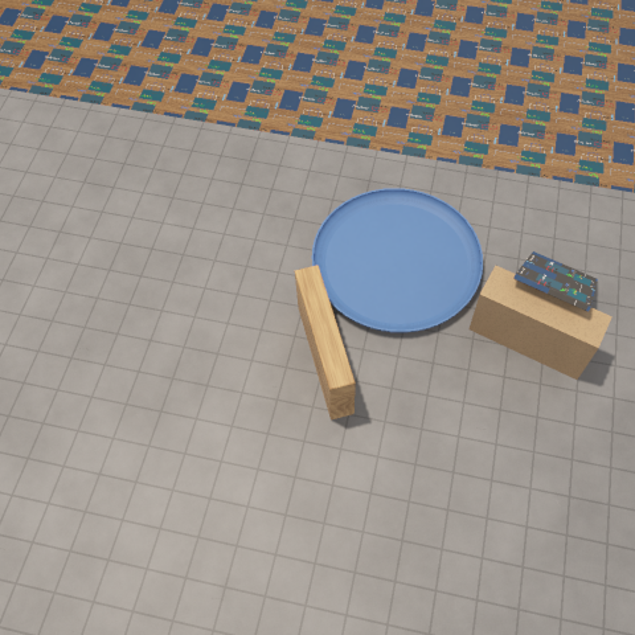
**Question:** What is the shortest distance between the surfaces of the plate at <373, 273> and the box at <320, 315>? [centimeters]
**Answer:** 0.5 cm

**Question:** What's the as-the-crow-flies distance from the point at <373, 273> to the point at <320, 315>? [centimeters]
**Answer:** 12.1 cm

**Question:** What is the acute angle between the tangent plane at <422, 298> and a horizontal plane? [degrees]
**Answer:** 0°

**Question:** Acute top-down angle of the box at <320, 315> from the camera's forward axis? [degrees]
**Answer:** 12°

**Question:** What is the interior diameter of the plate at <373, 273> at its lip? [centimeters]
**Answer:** 16.9 cm

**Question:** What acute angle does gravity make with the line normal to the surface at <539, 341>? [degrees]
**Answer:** 90°

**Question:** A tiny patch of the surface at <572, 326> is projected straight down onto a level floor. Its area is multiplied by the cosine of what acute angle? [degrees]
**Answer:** 1°

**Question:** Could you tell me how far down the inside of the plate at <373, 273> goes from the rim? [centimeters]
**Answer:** 1.0 cm

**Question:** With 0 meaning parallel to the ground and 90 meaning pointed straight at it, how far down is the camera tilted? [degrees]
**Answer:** 61°

